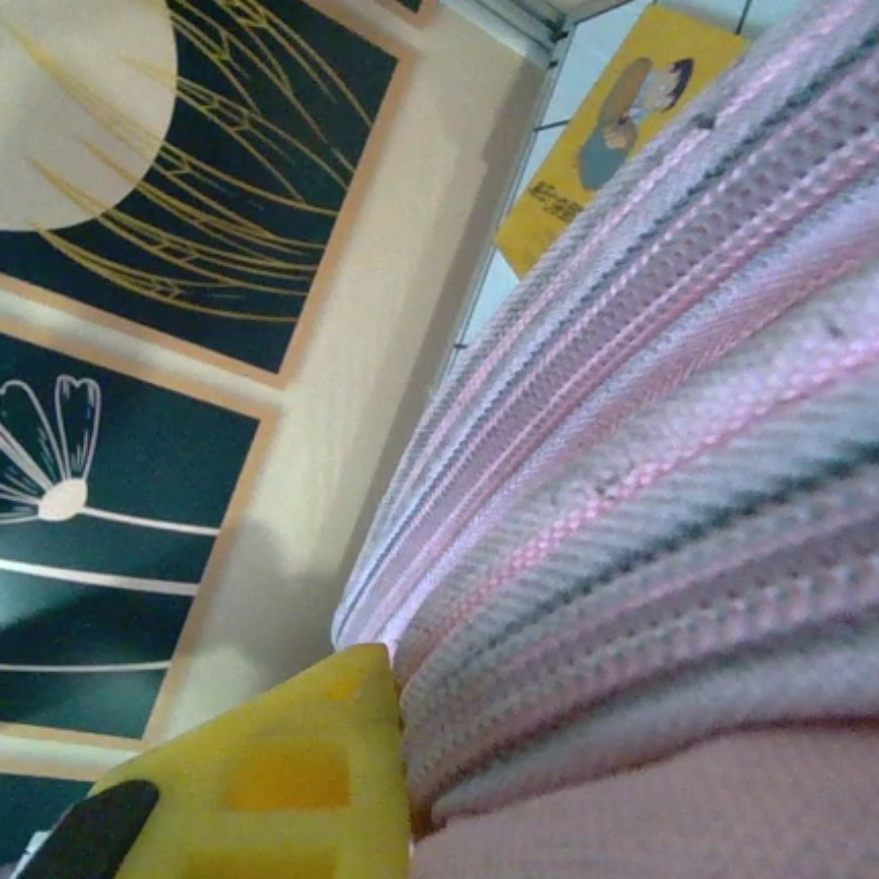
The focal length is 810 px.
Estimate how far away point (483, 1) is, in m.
0.729
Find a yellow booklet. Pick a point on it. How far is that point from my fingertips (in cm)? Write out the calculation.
Where the fingertips would meet: at (424, 695), depth: about 9.3 cm
Yellow booklet: at (672, 55), depth: about 54.7 cm
Forward = object depth - fingertip depth = 54.7 - 9.3 = 45.4 cm
Right of the fingertips: about 18.0 cm
Down from the fingertips: about -26.9 cm
Straight-line distance = sqrt(forward^2 + right^2 + down^2) = sqrt(45.4^2 + 18.0^2 + (-26.9)^2) = 55.8 cm
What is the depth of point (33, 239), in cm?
61.7
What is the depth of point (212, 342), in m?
0.690
